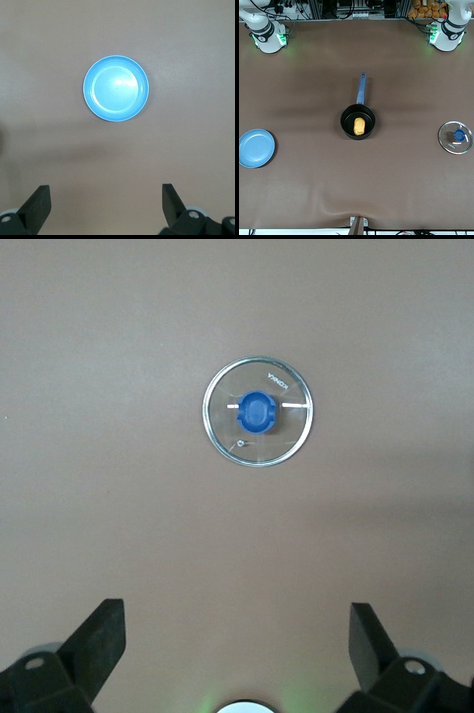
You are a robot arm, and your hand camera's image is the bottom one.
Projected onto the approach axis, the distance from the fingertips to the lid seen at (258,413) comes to 39.4 cm.
